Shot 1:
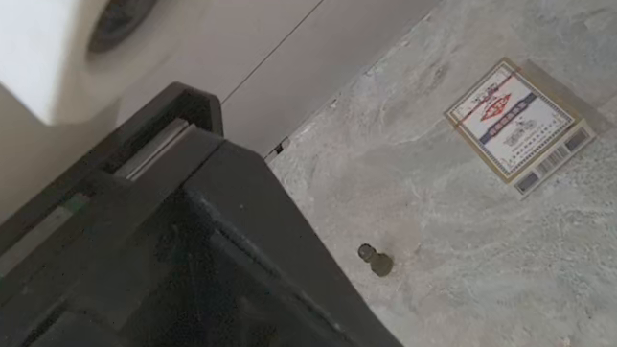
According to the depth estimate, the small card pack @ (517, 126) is 43.9 cm from the camera.
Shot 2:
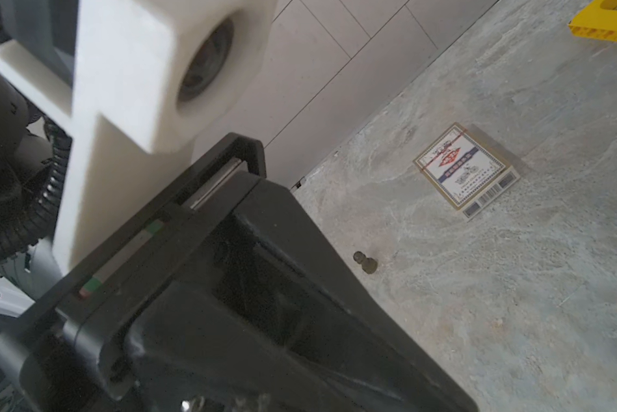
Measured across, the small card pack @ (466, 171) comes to 8.6 cm.
